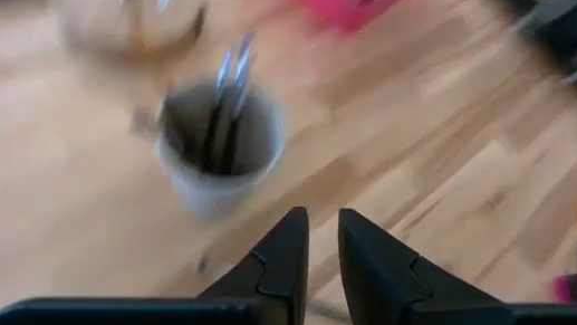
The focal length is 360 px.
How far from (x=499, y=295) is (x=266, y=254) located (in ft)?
1.234

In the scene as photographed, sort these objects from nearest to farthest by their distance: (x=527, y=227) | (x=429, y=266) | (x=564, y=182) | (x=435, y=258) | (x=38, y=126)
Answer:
(x=429, y=266), (x=38, y=126), (x=435, y=258), (x=527, y=227), (x=564, y=182)

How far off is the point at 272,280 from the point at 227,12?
404mm

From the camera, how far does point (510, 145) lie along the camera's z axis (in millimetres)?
445

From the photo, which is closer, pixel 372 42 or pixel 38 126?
pixel 38 126

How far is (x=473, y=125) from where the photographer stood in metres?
0.443

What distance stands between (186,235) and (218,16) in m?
0.249

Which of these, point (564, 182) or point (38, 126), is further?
point (564, 182)

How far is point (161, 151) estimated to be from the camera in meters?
0.215

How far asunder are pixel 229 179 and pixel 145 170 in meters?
0.085

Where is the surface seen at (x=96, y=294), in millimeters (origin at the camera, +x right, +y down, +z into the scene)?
(-146, 100, 271)

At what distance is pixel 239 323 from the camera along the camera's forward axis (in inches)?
1.36

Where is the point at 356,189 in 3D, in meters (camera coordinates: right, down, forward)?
(0.069, 0.027, 0.365)

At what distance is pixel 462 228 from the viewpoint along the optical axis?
1.245 feet

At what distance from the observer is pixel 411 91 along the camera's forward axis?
0.440 metres

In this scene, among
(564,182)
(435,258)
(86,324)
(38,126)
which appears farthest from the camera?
(564,182)

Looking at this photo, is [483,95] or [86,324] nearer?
[86,324]

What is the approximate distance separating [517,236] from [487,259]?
54 millimetres

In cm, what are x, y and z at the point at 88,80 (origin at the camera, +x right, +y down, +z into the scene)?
(-18.8, -7.7, 33.7)

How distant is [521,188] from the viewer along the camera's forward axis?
423 mm

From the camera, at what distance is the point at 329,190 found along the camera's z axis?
14.06 inches

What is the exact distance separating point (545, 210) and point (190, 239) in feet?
1.311

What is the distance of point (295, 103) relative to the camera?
0.387 meters
